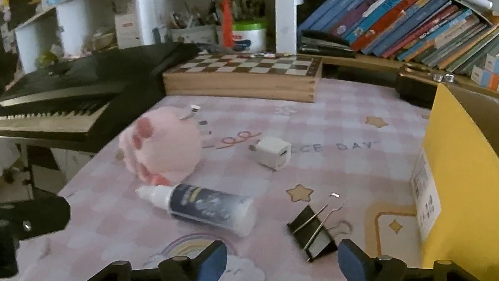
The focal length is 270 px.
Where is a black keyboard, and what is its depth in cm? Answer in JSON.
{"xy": [63, 99], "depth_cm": 48.7}
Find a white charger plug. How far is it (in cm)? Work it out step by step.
Location: (273, 152)
Edges: (255, 144), (289, 160)
Span in pixels = √((289 − 255)² + (160 − 144)²) = 38 px
Physical span ≈ 4.2 cm
Distance = focal length × physical span / span in pixels = 270 × 4.2 / 38 = 29.8 cm
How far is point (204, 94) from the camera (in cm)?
46.5
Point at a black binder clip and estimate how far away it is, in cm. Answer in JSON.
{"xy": [314, 232], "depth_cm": 21.0}
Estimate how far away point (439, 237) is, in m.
0.176
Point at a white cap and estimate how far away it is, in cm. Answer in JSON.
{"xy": [156, 195], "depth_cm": 23.2}
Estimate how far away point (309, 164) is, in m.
0.306
